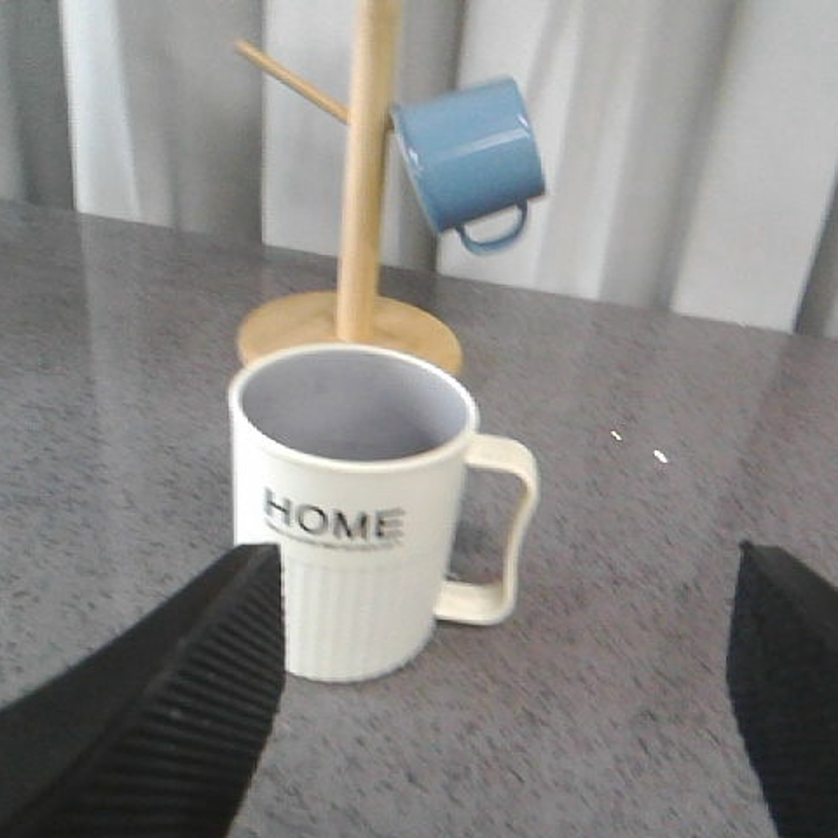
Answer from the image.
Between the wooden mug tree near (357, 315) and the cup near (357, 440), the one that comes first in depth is the cup.
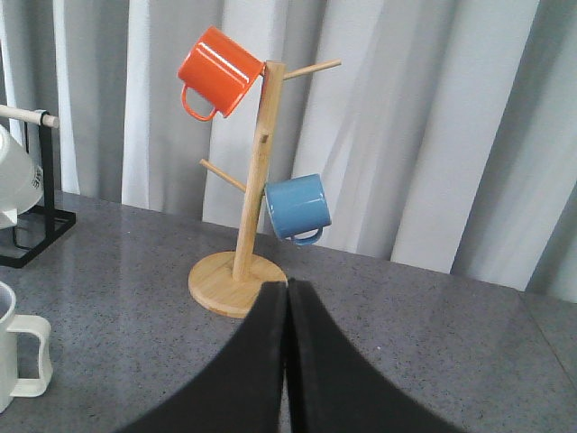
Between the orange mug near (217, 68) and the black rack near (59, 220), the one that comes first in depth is the orange mug.
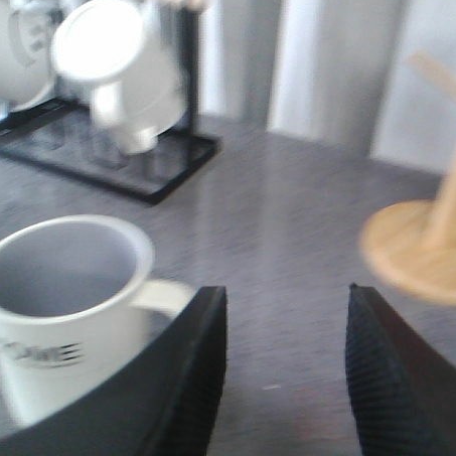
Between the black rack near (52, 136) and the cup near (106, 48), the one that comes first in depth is the cup.
